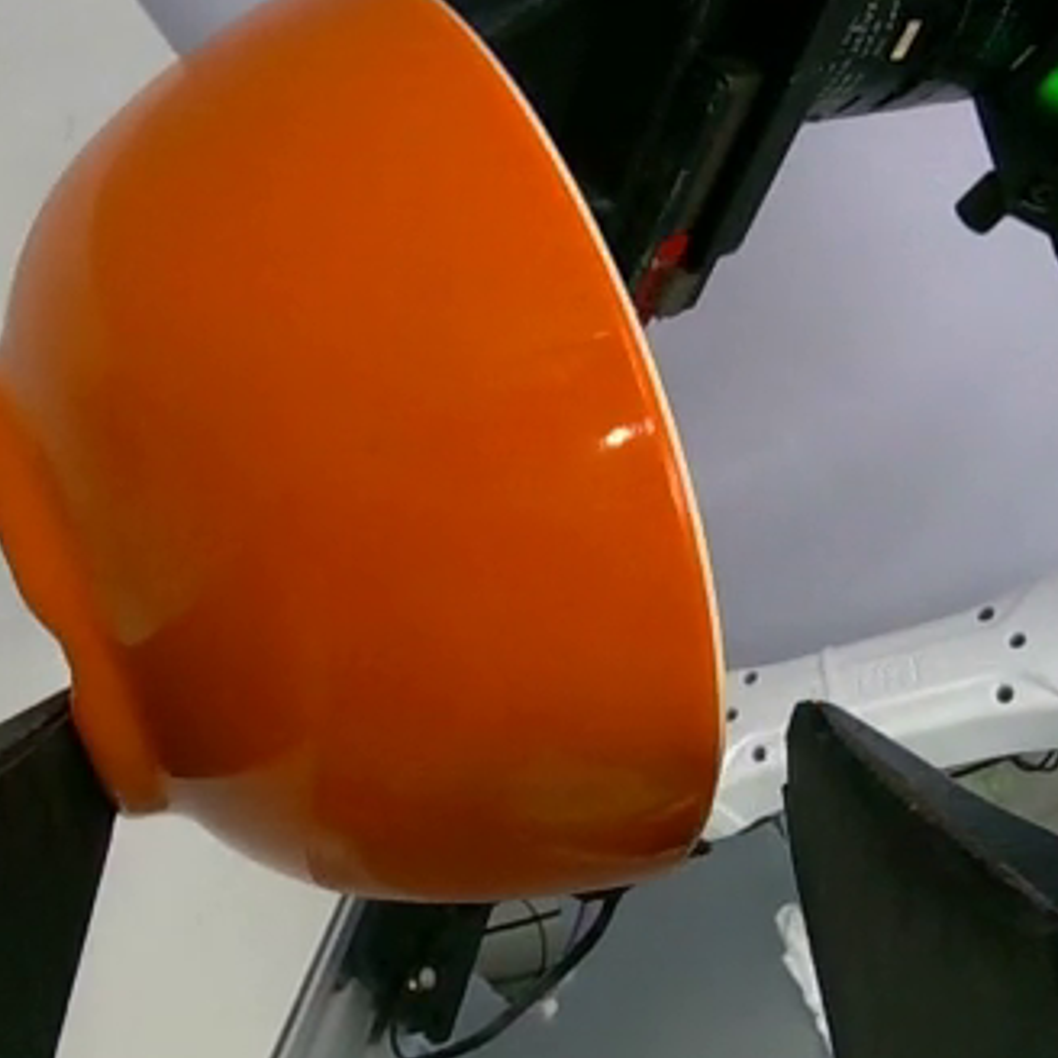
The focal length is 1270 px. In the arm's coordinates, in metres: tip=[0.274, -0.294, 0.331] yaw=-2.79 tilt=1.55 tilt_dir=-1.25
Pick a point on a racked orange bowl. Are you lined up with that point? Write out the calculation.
Racked orange bowl: at (317, 420)
Where the gripper would land if it went straight down: left of the image
Error right in the image ≈ -0.046 m (measured parallel to the ground, though from here the point appears right of the landing spot)
Error up in the image ≈ 0.000 m
Image right, in the arm's axes = (cos(yaw), sin(yaw)) = (cos(-2.79), sin(-2.79)) = (-0.939, -0.344)
Image up, in the arm's axes = (-sin(yaw), cos(yaw)) = (0.344, -0.939)
Move = error right × image right + error up × image up = -0.046 × (-0.939, -0.344) + 0.000 × (0.344, -0.939) = (0.043, 0.016) m
Goal = tip + move = (0.274, -0.294) + (0.043, 0.016) = (0.317, -0.278) m
Length of the move = √(0.043² + 0.016²) = 0.046 m
Lined up (within 0.02 m)? 0.046 ≥ 0.02, so no
